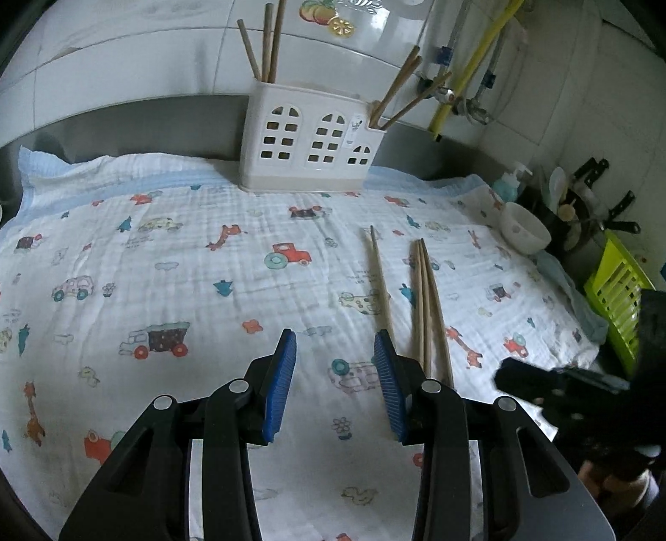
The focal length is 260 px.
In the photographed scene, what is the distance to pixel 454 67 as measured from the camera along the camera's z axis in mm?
383

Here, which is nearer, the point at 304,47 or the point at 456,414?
the point at 456,414

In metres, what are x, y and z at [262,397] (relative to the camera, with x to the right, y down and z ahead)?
(-0.022, 0.040, 0.073)

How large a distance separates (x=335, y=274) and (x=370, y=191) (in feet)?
0.707

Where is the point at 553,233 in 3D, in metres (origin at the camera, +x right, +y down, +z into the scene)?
(0.489, -0.082, 0.421)

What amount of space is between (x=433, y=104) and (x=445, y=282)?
16.12 inches

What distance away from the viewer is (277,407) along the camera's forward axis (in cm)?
7.8

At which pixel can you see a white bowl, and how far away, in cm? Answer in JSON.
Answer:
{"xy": [525, 233], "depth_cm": 38.8}

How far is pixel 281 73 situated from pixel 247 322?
0.359 meters

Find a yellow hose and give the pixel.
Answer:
(473,65)

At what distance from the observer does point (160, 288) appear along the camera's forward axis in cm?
17.8

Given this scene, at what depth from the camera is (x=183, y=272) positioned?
196mm

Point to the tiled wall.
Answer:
(121, 52)

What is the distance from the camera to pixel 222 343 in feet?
0.542

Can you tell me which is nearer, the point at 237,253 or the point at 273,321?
the point at 273,321

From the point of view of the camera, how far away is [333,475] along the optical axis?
12.0 centimetres

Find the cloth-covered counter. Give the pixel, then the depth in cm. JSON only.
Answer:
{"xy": [164, 260], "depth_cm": 19.9}

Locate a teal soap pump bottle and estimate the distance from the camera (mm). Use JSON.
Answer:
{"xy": [509, 183], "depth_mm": 471}

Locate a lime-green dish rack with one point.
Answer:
(617,293)

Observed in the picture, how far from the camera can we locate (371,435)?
145 millimetres

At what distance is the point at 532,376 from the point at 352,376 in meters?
0.127

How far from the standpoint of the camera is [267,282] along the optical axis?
0.217m

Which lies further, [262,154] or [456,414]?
[262,154]
